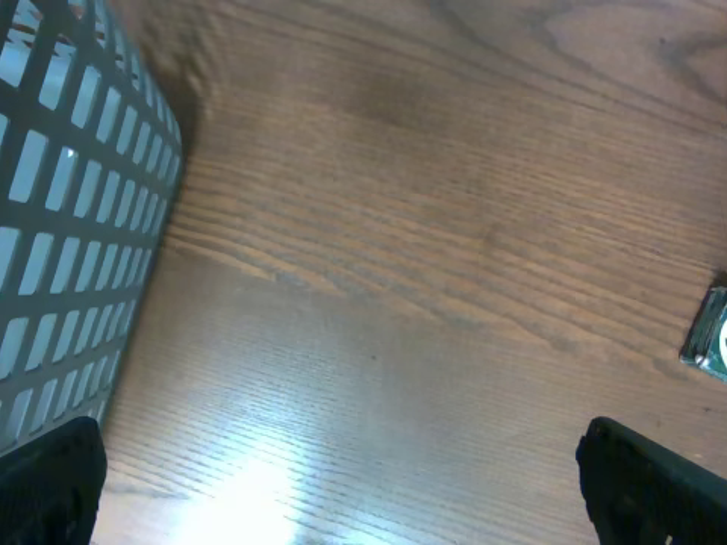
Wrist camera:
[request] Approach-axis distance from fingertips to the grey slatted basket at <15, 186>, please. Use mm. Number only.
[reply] 109
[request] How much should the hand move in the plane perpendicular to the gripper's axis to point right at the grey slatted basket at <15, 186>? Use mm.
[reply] 121 left and 20 up
